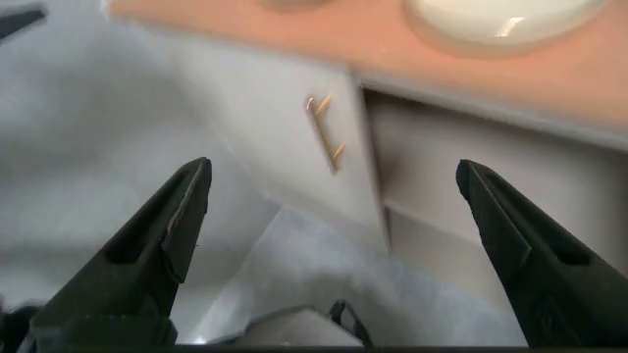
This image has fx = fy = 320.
**Question:** More than 43 centimeters between the camera and the surface at (464,305)?
**Answer:** Yes

**Question:** Find how much deeper the surface at (340,27) is than the surface at (535,76) in this image. Report lengths in centimetres. Number only.
**Answer:** 9.3

**Question:** Depth to the surface at (160,31), please. Report lengths in centimetres. Number only.
**Answer:** 48.1

**Question:** Which has the larger depth value, the surface at (396,282) or the surface at (607,93)?
**Answer:** surface at (396,282)

**Question:** Estimate the camera's range to the surface at (603,38). Report lengths in centimetres. Number only.
**Answer:** 20.9

**Question:** The surface at (340,27) and the surface at (160,31): distance, in centimetres? Number only.
**Answer:** 32.0

**Question:** The surface at (396,282) and the surface at (607,93): distance, in centimetres? Number only.
**Answer:** 79.9

